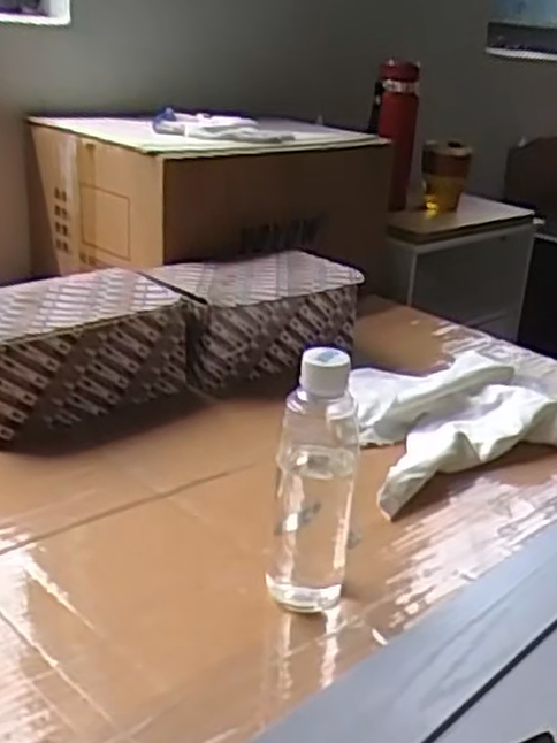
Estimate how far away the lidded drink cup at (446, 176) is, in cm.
154.7
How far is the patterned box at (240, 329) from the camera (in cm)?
106.6
